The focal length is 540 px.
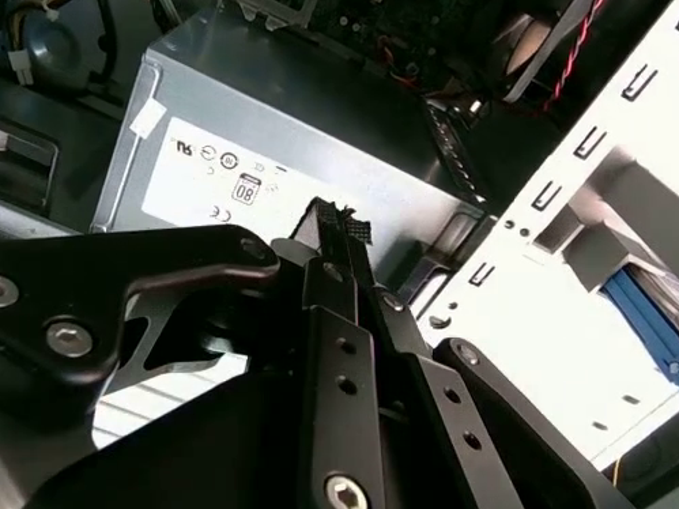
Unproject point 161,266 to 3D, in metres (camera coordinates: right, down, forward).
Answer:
(-0.031, 0.002, 0.092)

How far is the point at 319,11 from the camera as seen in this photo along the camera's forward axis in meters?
0.295

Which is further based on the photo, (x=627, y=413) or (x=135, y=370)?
(x=627, y=413)

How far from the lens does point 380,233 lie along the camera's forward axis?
0.218 m

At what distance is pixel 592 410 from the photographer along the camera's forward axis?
0.500 m

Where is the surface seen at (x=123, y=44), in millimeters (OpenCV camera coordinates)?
(-131, -127, 318)

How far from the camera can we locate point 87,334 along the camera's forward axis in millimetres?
71

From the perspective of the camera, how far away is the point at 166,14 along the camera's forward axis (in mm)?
287

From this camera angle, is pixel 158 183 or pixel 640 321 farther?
pixel 640 321

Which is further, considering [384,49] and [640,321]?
[640,321]

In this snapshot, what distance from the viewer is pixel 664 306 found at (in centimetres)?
33.6

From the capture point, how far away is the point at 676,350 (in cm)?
30.7

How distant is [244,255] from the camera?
0.110 m

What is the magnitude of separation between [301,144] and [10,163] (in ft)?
0.379

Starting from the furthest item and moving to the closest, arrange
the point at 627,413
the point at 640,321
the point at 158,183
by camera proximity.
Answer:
the point at 627,413 → the point at 640,321 → the point at 158,183

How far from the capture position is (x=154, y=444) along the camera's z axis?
6.6 centimetres

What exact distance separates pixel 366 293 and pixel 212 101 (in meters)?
0.101

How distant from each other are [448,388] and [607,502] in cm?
3.1

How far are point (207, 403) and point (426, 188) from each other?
0.489ft

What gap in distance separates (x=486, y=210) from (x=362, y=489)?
165 millimetres

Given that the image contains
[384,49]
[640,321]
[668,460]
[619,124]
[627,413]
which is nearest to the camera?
[619,124]

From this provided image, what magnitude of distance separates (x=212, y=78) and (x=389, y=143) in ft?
0.256

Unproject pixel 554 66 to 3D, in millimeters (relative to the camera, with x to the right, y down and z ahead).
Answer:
(71, -62, 184)
